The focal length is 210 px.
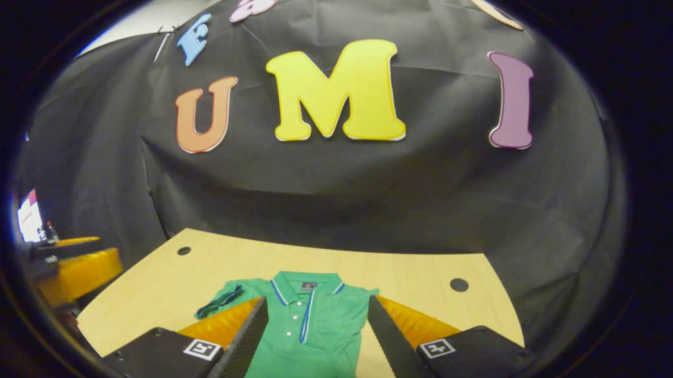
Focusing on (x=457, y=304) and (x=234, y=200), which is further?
(x=234, y=200)

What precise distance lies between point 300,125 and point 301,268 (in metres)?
0.426

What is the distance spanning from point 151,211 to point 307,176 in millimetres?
804

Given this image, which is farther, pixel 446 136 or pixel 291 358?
pixel 446 136

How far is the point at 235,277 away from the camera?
433 millimetres

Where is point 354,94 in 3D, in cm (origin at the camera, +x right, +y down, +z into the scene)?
(4.8, -26.0, 45.1)

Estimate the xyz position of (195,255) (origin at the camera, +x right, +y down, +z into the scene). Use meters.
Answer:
(-0.439, 0.227, 0.500)

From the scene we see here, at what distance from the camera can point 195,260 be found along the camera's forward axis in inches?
18.88

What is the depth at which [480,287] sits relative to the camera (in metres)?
0.372

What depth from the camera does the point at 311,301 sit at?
14.67 inches

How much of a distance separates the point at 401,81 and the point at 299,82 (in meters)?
0.259

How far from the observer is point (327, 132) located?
0.509 metres

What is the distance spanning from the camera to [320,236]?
631 millimetres

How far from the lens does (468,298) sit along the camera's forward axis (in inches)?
13.60

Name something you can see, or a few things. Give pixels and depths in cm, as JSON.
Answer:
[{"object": "blue-trimmed strip", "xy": [307, 317], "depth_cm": 32.8}, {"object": "collar", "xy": [305, 286], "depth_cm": 42.3}, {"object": "wooden table", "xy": [418, 269], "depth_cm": 47.5}]

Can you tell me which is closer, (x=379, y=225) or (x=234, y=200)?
(x=379, y=225)

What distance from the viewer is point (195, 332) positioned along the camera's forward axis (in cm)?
6.3

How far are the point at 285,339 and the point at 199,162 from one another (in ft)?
2.251
